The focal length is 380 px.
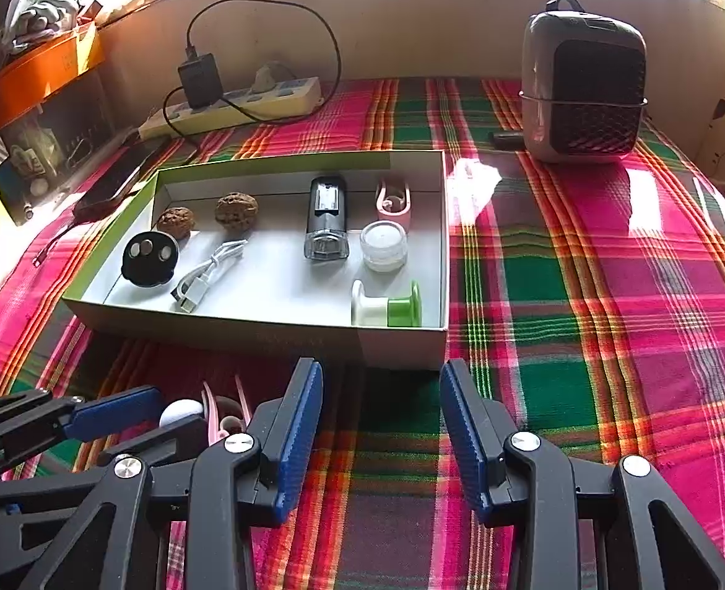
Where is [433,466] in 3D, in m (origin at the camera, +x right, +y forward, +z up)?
(0.029, 0.149, -0.073)

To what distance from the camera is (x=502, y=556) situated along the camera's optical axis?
118 mm

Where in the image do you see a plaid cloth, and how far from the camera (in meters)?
(597,292), 0.194 meters

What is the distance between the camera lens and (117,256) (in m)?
0.25

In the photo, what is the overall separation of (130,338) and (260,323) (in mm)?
118

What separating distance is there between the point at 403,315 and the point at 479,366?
4.6cm

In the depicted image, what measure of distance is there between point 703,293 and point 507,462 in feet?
0.73

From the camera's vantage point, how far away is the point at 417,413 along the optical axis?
0.17 m

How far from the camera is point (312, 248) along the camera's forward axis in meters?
0.23

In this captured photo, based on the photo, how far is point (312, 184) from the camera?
25.8 centimetres

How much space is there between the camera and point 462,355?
182 mm

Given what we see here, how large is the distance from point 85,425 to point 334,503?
12.1cm

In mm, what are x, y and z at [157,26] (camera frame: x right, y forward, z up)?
(-325, 416, 407)

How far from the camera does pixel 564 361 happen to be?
0.558 feet

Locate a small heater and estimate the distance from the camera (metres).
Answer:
(585, 88), 0.222 metres

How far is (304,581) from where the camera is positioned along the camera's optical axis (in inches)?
4.76

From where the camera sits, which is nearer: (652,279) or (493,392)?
(493,392)

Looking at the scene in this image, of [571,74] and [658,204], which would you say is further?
[658,204]

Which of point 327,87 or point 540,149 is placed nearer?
point 540,149

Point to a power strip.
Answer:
[241, 98]
